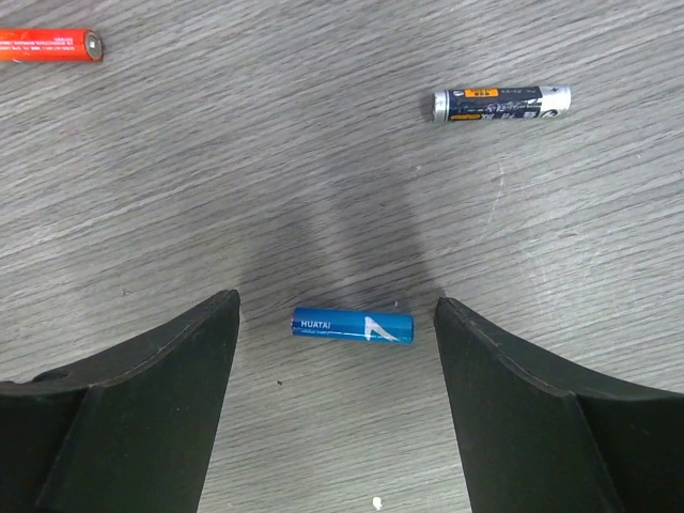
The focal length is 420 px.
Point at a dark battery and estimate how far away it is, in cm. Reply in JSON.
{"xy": [501, 104], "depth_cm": 12.9}
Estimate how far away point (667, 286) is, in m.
0.144
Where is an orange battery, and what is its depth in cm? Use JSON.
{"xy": [48, 45], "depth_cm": 13.6}
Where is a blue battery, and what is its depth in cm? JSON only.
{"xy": [353, 326], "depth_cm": 14.5}
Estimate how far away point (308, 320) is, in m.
0.147
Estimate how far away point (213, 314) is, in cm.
12.3
